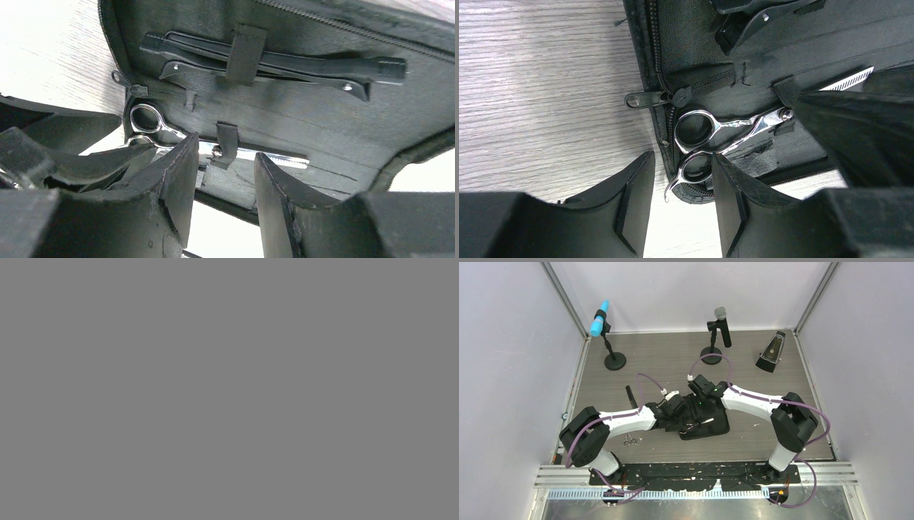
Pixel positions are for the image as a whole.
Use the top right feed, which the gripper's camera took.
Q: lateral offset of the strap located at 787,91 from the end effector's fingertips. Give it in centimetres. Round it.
7 right
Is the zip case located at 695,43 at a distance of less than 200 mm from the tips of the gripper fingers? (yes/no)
Yes
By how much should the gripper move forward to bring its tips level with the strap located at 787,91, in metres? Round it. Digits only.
0.03
